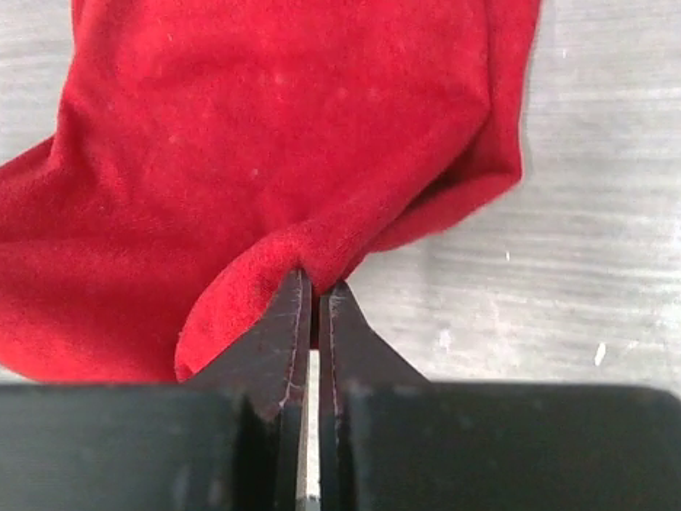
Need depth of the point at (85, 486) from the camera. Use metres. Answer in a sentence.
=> The camera sees the point at (85, 486) at a depth of 0.031 metres.
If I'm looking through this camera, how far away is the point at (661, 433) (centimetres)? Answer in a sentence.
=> Seen from the camera, the point at (661, 433) lies at a depth of 3.3 centimetres.
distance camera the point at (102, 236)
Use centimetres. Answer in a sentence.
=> The z-distance from the camera to the point at (102, 236) is 24.9 centimetres.
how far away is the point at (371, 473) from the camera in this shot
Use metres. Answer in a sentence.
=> The point at (371, 473) has a depth from the camera of 0.032 metres.
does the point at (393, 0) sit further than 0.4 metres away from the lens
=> Nope.
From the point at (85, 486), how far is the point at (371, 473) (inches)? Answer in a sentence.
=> The vector from the point at (85, 486) to the point at (371, 473) has a length of 0.6 inches.
